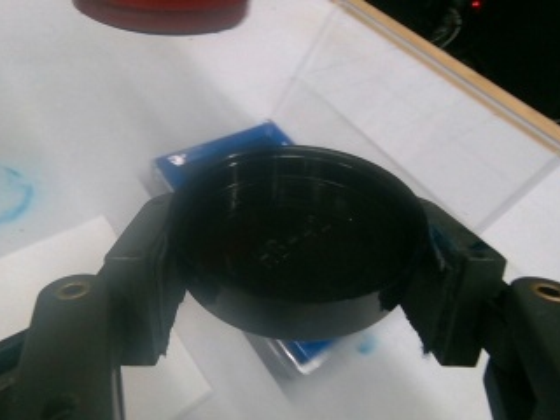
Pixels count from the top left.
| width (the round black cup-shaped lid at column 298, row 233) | 56 mm |
